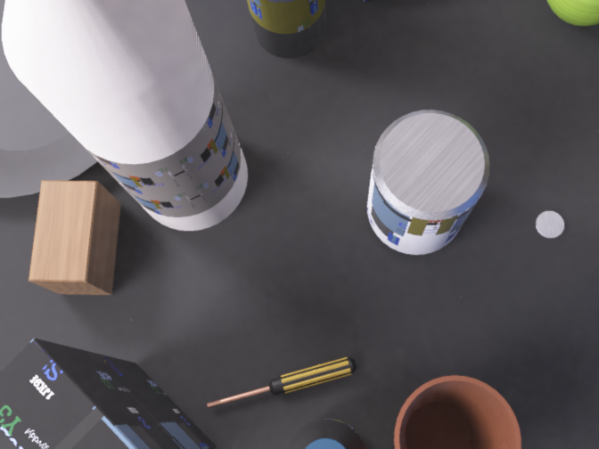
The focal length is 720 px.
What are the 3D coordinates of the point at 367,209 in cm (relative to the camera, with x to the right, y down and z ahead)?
(5.2, -1.1, 55.4)

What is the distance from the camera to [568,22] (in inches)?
22.73

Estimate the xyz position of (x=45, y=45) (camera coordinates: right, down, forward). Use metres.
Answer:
(-0.109, -0.077, 0.317)

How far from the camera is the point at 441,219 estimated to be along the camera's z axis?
1.465 ft

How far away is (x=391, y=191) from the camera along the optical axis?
1.472ft

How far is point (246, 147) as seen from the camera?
579 millimetres

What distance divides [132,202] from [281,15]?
184 millimetres

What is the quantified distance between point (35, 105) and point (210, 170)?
20.7cm

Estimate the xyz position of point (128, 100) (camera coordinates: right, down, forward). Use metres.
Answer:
(-0.079, -0.058, 0.341)

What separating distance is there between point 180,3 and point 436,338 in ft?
1.01

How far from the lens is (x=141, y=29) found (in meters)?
0.33

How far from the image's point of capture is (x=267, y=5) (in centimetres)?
52.3

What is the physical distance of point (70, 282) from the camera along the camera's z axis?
505 mm

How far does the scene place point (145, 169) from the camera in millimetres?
425

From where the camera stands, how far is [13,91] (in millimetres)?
598

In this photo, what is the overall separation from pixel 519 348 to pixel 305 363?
15.8 cm

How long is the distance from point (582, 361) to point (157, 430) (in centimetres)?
30.8
